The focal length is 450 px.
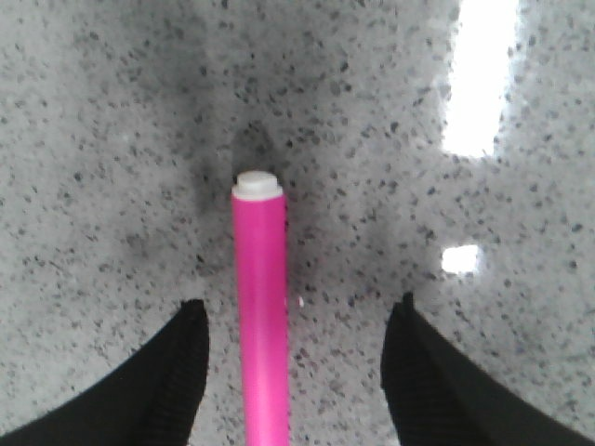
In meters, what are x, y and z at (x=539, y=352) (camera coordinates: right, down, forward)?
(0.073, 0.045, 0.138)

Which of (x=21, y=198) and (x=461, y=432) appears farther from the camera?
(x=21, y=198)

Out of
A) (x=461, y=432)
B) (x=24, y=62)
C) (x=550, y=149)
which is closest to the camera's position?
(x=461, y=432)

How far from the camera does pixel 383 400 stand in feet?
0.503

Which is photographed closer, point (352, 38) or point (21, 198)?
point (352, 38)

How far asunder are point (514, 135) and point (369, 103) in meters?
0.040

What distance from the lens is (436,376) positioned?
79 millimetres

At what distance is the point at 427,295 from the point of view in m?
0.140

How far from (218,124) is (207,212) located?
0.029m

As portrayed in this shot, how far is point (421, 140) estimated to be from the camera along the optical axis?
0.421 ft

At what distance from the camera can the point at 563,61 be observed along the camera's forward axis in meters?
0.116

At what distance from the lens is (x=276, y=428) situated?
5.92 inches

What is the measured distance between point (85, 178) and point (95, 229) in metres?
0.018

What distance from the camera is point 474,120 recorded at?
0.124 metres

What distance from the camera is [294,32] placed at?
12.7cm

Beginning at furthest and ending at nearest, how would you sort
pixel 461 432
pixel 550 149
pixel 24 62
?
pixel 24 62 > pixel 550 149 > pixel 461 432

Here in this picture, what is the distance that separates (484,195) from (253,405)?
9.8cm

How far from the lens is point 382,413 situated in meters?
0.155

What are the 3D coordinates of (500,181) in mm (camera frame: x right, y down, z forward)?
(56, -6, 127)

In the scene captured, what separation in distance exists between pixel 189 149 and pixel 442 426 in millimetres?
104

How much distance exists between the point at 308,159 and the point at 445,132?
4.0 centimetres

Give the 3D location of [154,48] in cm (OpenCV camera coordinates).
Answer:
(-4.3, -4.6, 13.6)
